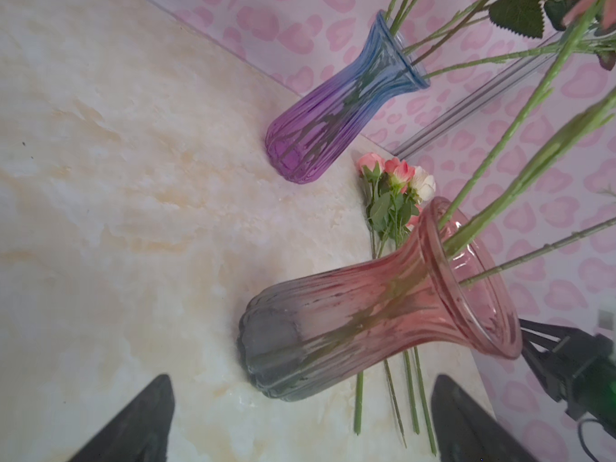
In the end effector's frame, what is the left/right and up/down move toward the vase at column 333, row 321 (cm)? right 2.8; down 8.4
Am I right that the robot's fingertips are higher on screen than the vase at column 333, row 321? no
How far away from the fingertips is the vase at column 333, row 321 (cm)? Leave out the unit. 14.5
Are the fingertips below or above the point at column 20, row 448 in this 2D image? above
